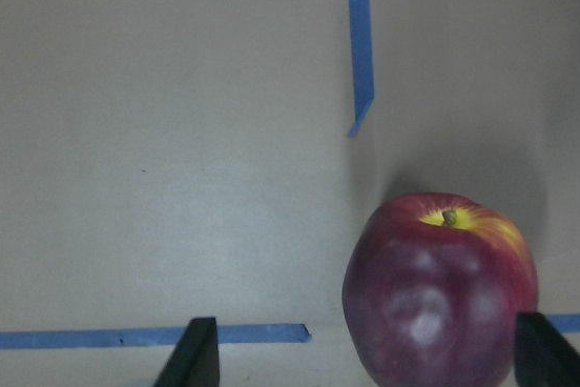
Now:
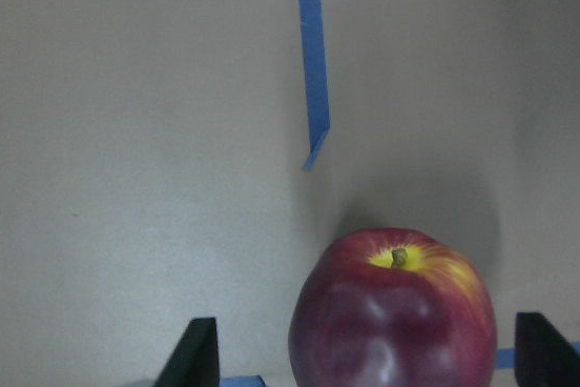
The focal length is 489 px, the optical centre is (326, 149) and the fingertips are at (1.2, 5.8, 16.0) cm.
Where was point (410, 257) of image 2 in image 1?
[460, 217]
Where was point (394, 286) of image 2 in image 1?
[447, 242]
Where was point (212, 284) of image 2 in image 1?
[263, 238]
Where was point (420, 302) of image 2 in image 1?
[472, 257]
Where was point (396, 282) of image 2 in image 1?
[449, 238]
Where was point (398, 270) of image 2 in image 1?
[450, 228]
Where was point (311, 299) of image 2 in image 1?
[367, 253]
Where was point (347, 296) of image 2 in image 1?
[402, 250]
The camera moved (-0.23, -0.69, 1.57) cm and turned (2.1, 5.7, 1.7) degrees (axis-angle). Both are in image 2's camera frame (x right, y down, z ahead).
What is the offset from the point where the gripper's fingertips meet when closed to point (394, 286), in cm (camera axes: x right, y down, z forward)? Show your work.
Match in image 1: (447, 242)
Lens distortion: small
Without the rotation = (447, 242) rotated by (-2.1, -5.7, -1.7) degrees = (400, 256)
Disparity in y = 256 - 286 = -30 px
Pixels from centre = 256 - 149 = 107 px
Depth = (focal length · move down - pixels from centre · move ahead) / disparity = (489 · (-0.69) - 107 · 1.57) / (-30) = (-337.41 - 167.99) / (-30) = -505.4 / (-30) = 16.8 cm
Right of the camera = (x - centre x) · depth / focal length = (394 - 326) · 16.8 / 489 = 2.3 cm
Down from the camera = (y - centre y) · depth / focal length = (286 - 149) · 16.8 / 489 = 4.7 cm
Offset = (right, down, depth) - fingertips = (2.3, 4.7, 16.8) - (1.2, 5.8, 16.0) = (1.1, -1.1, 0.8) cm
Is that point where the fingertips would close? maybe
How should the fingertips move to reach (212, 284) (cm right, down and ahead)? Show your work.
Match in image 1: (263, 238)
Lens distortion: small
Without the rotation = (263, 238) rotated by (-2.1, -5.7, -1.7) degrees = (215, 261)
Disparity in y = 261 - 284 = -23 px
Pixels from centre = 261 - 149 = 112 px
Depth = (focal length · move down - pixels from centre · move ahead) / disparity = (489 · (-0.69) - 112 · 1.57) / (-23) = (-337.41 - 175.84) / (-23) = -513.25 / (-23) = 22.3 cm
Right of the camera = (x - centre x) · depth / focal length = (212 - 326) · 22.3 / 489 = -5.2 cm
Down from the camera = (y - centre y) · depth / focal length = (284 - 149) · 22.3 / 489 = 6.2 cm
Offset = (right, down, depth) - fingertips = (-5.2, 6.2, 22.3) - (1.2, 5.8, 16.0) = (-6.4, 0.4, 6.3) cm
Is that point where the fingertips would close? no
